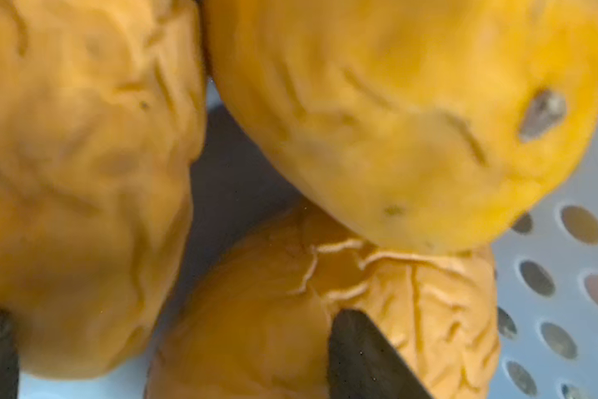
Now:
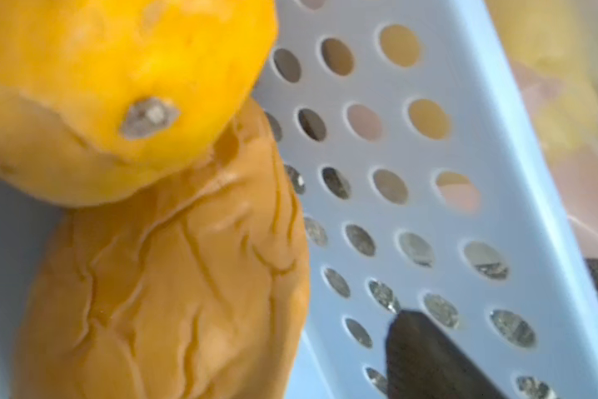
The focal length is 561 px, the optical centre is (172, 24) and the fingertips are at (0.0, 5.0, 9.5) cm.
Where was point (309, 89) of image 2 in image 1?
[539, 244]
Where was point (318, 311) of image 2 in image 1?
out of view
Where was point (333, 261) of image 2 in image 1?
out of view
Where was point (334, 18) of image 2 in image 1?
[584, 190]
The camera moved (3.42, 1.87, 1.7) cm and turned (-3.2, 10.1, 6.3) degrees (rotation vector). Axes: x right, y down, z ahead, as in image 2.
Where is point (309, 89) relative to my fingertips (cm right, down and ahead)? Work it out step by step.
Match in image 1: (539, 244)
Lens distortion: small
Without the rotation = (539, 244) rotated by (3.2, -10.1, -6.3) degrees = (424, 159)
Shift in x = 424 - 309 = 115 px
Pixels from centre = 424 - 172 = 252 px
Depth = (focal length * move right - pixels from centre * move ahead) / shift = (561 * 3.42 - 252 * 1.7) / 115 = (1918.62 - 428.4) / 115 = 1490.22 / 115 = 13.0 cm
Right of the camera = (x - centre x) * depth / focal length = (309 - 172) * 13.0 / 561 = 3.2 cm
Down from the camera = (y - centre y) * depth / focal length = (89 - 24) * 13.0 / 561 = 1.5 cm
From the fingertips = (right, down, depth) - fingertips = (3.2, 1.5, 13.0) - (0.0, 5.0, 9.5) = (3.2, -3.5, 3.5) cm
Is that point where the fingertips would close? no
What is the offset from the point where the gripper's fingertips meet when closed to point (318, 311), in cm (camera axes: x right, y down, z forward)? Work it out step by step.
Match in image 1: out of view, so can't triangulate
Depth ~ 16.2 cm
Right of the camera ~ 4.2 cm
Down from the camera ~ 7.8 cm
From the fingertips = (right, down, depth) - fingertips = (4.2, 7.8, 16.2) - (0.0, 5.0, 9.5) = (4.2, 2.8, 6.7) cm
Is that point where the fingertips would close? no
